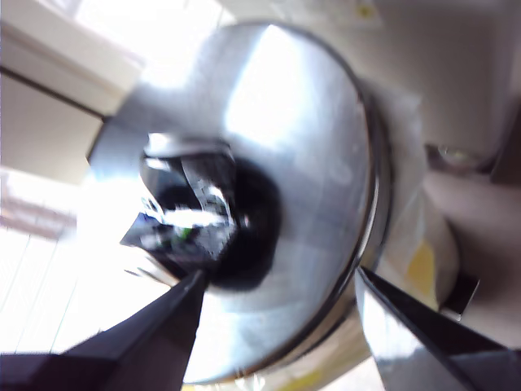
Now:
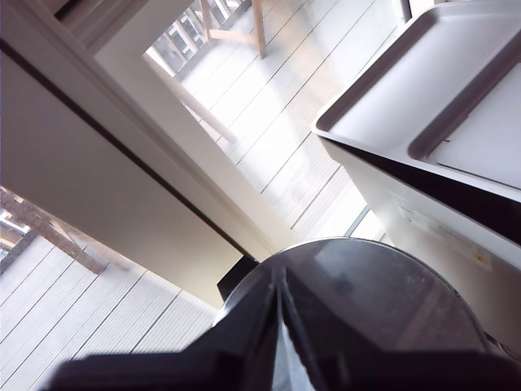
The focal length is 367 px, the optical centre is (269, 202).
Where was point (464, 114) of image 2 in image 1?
out of view
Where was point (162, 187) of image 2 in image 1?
out of view
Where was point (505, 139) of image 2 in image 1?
out of view
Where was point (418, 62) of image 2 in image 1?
out of view
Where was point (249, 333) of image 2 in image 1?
on the gripper
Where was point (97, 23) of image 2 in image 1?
out of view
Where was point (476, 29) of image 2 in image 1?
out of view
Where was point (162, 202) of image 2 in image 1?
out of view
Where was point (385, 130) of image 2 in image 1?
out of view
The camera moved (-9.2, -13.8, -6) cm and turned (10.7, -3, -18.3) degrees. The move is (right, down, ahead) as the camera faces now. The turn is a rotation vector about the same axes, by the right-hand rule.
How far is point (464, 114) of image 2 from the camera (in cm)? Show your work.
In image 1: out of view, so can't triangulate
Estimated depth ≈ 41.9 cm
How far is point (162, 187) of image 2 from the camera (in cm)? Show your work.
In image 1: out of view, so can't triangulate
Estimated depth ≈ 47.2 cm
